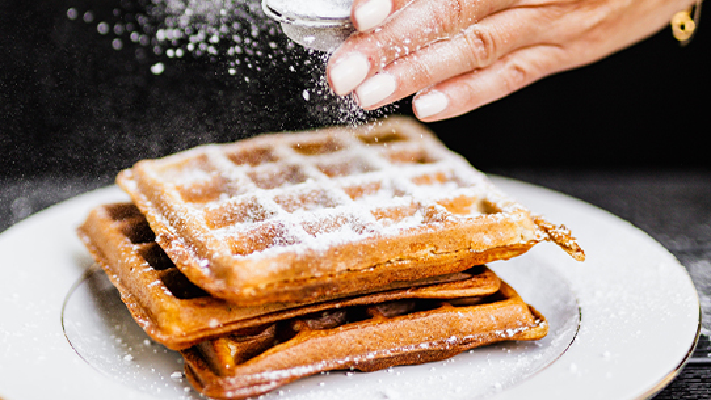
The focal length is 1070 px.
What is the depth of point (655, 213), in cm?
49.3
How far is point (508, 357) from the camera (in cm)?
35.3
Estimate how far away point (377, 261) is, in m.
0.337
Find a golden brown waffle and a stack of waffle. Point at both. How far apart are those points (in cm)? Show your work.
Golden brown waffle: at (329, 211), depth ~ 36.4 cm
Stack of waffle: at (315, 256), depth ~ 33.1 cm
Gap in the image plane ~ 1.4 cm
Depth gap = 36.4 - 33.1 = 3.3 cm
Total distance = sqrt(gap in the image plane**2 + depth gap**2) = sqrt(1.4**2 + 3.3**2) = 3.6 cm
